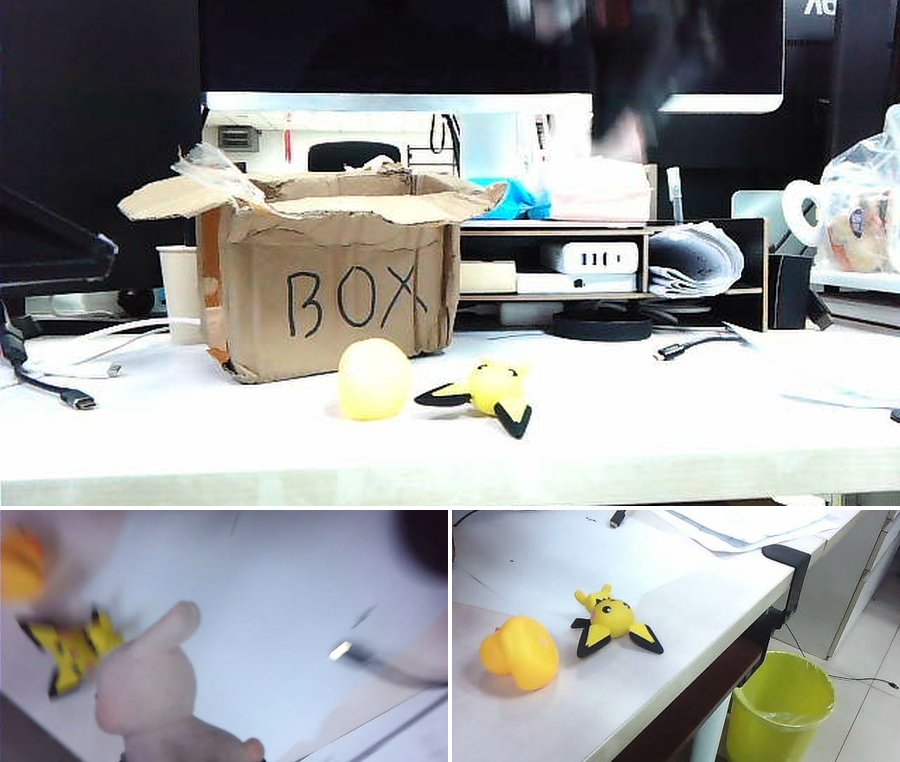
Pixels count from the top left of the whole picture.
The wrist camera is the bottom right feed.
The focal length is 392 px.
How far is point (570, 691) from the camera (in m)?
0.263
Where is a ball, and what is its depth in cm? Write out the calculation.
Location: (519, 651)
Edges: (499, 628), (545, 685)
Size in the image = sqrt((545 - 499)^2 + (685 - 628)^2) = 73 px
Real size ≈ 4.5 cm
Distance from the camera = focal length * real size / size in the image = 392 * 4.5 / 73 = 24.2 cm
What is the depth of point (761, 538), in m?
0.473
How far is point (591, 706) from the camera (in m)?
0.254
